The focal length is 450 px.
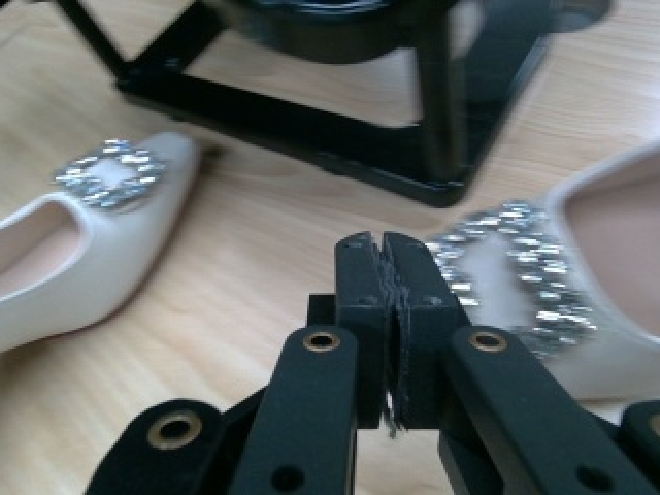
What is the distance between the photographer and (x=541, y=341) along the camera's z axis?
12.8cm

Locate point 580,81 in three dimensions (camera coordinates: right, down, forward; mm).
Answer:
(127, -84, 223)

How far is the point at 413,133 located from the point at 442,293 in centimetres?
15.5

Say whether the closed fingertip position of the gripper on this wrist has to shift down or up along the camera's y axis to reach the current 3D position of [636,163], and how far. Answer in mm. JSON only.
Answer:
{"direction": "up", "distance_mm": 36}

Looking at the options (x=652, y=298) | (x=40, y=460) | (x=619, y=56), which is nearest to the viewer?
(x=652, y=298)

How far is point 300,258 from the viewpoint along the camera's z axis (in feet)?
0.71

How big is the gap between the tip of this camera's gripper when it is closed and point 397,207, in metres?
0.11

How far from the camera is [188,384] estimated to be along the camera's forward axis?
20.0cm

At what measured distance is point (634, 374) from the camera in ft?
0.43

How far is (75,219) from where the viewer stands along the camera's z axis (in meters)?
0.25

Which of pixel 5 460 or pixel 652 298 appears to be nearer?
pixel 652 298

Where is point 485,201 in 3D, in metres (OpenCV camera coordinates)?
(0.071, -0.021, 0.203)

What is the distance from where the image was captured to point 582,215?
174 millimetres

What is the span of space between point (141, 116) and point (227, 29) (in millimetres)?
95

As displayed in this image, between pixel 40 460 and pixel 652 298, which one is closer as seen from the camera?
pixel 652 298

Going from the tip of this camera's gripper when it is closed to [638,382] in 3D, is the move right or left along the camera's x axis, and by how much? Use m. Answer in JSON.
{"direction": "right", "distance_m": 0.083}

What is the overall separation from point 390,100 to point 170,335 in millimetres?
171

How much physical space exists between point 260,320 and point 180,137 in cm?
11.3

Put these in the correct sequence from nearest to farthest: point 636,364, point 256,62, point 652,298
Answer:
point 636,364 < point 652,298 < point 256,62

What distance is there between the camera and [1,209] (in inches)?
12.09

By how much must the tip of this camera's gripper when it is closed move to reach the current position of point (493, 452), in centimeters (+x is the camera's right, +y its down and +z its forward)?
(0.9, 1.9, -5.7)

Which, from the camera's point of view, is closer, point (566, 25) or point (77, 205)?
point (77, 205)

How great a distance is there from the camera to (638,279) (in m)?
0.17

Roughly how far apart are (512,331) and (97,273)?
0.580ft

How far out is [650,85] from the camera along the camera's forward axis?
0.21 meters

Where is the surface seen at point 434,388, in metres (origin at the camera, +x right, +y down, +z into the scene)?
(0.018, 0.024, 0.077)

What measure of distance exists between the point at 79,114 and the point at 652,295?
0.38 m
